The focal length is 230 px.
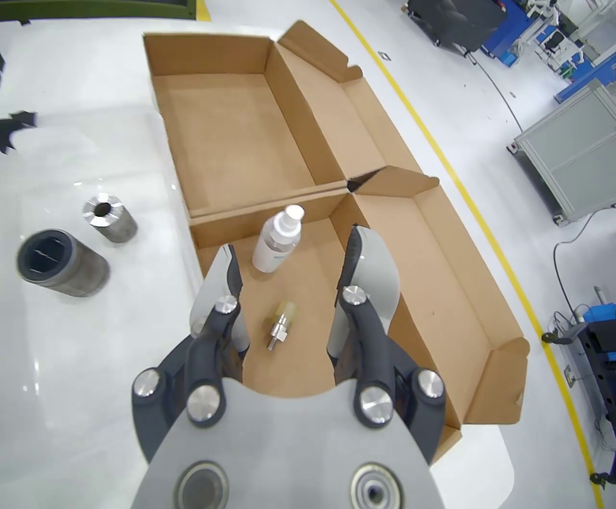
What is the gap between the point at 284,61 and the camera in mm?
373

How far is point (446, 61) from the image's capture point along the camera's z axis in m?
2.12

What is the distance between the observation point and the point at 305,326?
0.979 feet

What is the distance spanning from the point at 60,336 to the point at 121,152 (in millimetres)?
217

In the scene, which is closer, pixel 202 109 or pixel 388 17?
pixel 202 109

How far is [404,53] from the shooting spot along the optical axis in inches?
74.61

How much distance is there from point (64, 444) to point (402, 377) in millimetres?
328

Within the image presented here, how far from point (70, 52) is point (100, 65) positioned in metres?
0.06

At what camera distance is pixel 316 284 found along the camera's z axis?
0.32m

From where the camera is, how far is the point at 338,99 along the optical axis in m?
0.46

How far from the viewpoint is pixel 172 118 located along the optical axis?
1.143 ft

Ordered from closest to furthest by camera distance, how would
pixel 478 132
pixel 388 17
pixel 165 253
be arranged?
pixel 165 253, pixel 478 132, pixel 388 17

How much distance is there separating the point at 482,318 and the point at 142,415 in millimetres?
498

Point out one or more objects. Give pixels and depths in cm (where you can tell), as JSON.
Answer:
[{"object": "silver cylinder", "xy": [110, 222], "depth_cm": 23.3}, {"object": "white bottle", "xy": [276, 246], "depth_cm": 22.8}, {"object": "dark ring-shaped cylinder", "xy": [62, 262]}, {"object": "small metal fitting", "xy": [282, 325], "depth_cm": 27.9}]

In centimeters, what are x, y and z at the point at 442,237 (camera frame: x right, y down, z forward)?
(26.7, -1.7, 41.9)

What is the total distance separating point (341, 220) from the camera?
342 mm

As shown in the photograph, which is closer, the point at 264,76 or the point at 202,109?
the point at 202,109

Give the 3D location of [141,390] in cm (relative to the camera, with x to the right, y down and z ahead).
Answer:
(-4.7, 4.3, 6.5)
